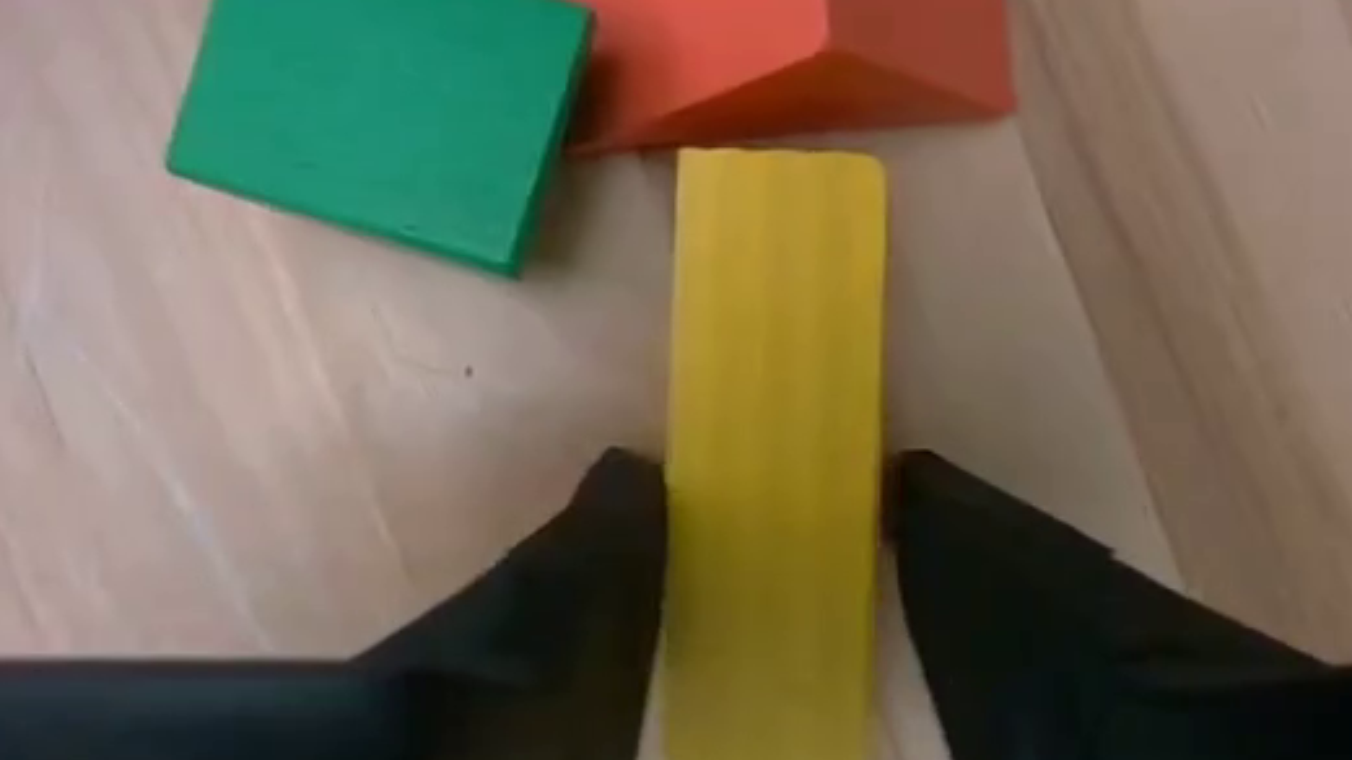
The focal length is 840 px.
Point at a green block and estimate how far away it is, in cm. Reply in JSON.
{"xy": [387, 66], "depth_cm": 8.0}
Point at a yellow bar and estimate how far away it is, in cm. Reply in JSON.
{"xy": [779, 263], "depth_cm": 9.2}
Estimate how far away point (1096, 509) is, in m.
0.10
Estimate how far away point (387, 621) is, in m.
0.10
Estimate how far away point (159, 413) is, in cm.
10.1
